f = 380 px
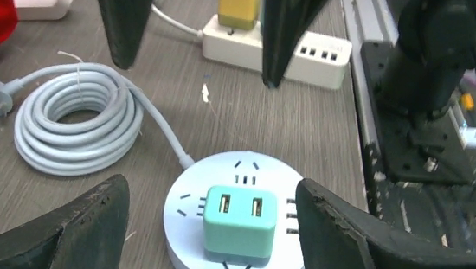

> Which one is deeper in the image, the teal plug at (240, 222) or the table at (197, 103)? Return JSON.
{"estimate": "table"}
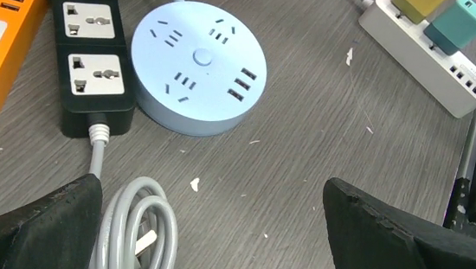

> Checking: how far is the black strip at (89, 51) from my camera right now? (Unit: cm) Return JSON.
{"estimate_cm": 25.6}
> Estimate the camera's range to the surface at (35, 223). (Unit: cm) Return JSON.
{"estimate_cm": 9.2}
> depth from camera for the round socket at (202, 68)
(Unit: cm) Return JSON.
{"estimate_cm": 28.4}
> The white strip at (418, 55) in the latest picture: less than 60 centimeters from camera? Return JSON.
{"estimate": true}
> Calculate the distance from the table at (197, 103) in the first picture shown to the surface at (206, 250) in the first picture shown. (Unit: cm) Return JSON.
{"estimate_cm": 17.4}
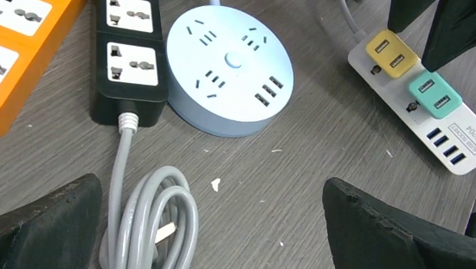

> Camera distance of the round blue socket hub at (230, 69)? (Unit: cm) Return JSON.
{"estimate_cm": 28.9}
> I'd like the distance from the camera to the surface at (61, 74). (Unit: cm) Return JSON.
{"estimate_cm": 26.3}
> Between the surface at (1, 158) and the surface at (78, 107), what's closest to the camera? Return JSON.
{"estimate": "surface at (1, 158)"}
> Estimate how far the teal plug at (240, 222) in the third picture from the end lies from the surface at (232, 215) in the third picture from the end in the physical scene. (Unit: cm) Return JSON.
{"estimate_cm": 0.6}
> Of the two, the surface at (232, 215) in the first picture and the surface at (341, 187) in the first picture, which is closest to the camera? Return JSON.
{"estimate": "surface at (232, 215) in the first picture"}
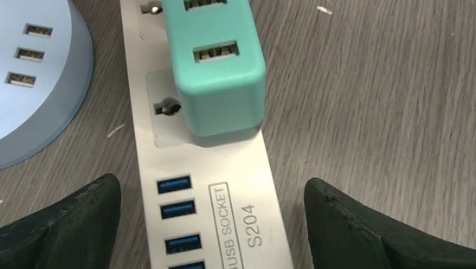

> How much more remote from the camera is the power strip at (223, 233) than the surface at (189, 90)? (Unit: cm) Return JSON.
{"estimate_cm": 3.1}
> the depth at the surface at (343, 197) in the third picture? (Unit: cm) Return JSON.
{"estimate_cm": 12.7}
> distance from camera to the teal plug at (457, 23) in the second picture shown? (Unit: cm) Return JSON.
{"estimate_cm": 39.3}
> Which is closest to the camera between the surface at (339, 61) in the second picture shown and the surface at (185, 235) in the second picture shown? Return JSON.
{"estimate": "surface at (185, 235) in the second picture shown"}
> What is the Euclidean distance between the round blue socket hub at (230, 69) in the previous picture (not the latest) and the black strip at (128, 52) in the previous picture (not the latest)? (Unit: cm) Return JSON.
{"estimate_cm": 7.7}
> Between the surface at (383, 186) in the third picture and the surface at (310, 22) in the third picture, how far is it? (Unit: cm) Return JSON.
{"estimate_cm": 19.4}
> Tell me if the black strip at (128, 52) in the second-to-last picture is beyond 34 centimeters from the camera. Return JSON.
{"estimate": false}
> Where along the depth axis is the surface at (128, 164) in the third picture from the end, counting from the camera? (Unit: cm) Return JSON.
{"estimate_cm": 25.9}
